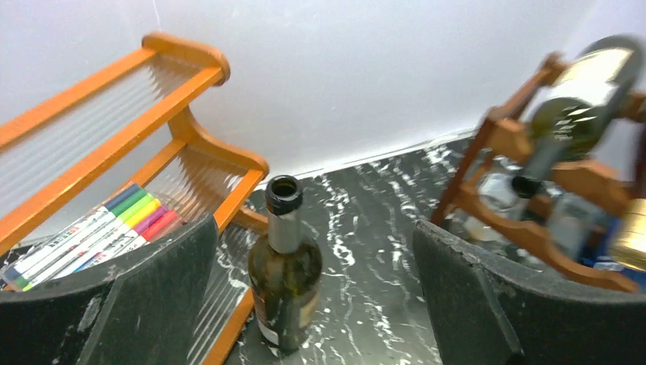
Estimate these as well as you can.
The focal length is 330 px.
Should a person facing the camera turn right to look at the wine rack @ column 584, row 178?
no
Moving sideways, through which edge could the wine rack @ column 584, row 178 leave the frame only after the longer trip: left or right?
left
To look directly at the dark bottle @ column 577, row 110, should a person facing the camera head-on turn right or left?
left
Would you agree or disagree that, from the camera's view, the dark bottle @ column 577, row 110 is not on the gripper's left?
agree
